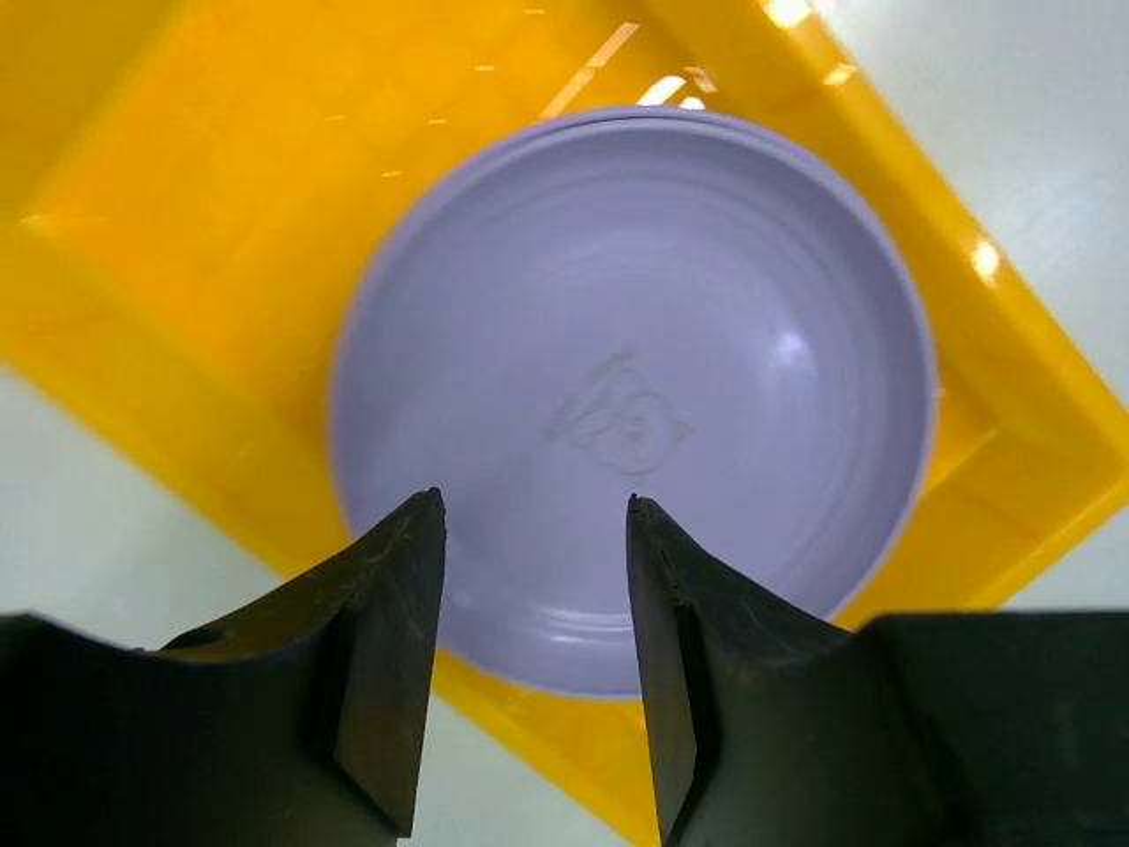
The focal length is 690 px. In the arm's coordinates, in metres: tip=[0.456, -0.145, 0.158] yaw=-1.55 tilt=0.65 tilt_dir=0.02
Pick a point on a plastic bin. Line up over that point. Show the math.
Plastic bin: pixel (214, 157)
Where the gripper would land: (550, 415)
Gap right in the image ≈ -0.123 m
Gap up in the image ≈ 0.093 m
Image right, in the arm's axes = (cos(yaw), sin(yaw)) = (cos(-1.55), sin(-1.55)) = (0.021, -1.000)
Image up, in the arm's axes = (-sin(yaw), cos(yaw)) = (1.000, 0.021)
Move = gap right · image right + gap up · image up = -0.123 · (0.021, -1.000) + 0.093 · (1.000, 0.021) = (0.090, 0.125) m
Target = tip + move = (0.456, -0.145) + (0.090, 0.125) = (0.546, -0.020) m
Length of the move = √(0.090² + 0.125²) = 0.154 m
Lined up to begin with (within 0.02 m)? 0.154 ≥ 0.02, so no
